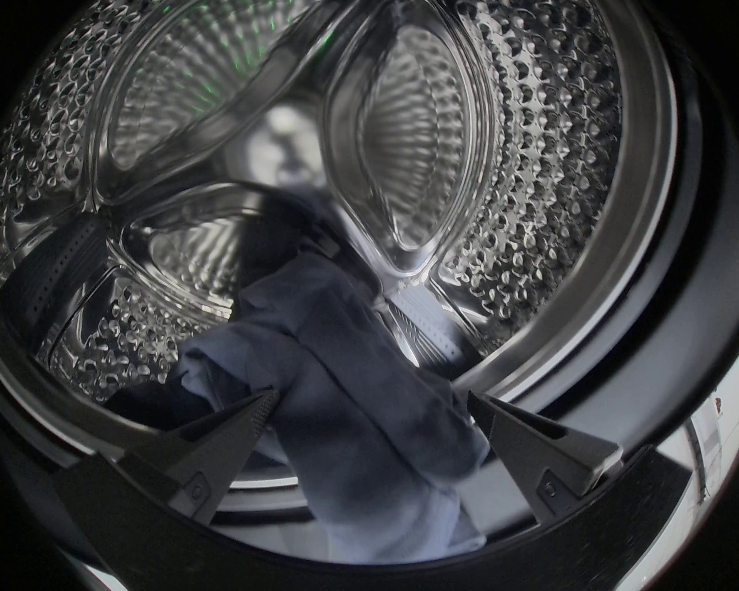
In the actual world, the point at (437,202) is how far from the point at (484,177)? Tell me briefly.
approx 0.079 meters

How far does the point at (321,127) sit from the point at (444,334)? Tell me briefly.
0.239 meters or so.

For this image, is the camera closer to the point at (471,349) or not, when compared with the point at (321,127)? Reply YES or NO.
NO.

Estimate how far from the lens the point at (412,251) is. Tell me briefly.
Looks like 0.299 meters.

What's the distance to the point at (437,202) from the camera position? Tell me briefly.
Estimated at 0.280 meters.

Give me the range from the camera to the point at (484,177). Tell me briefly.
0.222 meters, roughly.

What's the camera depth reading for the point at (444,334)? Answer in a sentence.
That's 0.205 meters.

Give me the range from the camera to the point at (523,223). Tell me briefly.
Close to 0.183 meters.

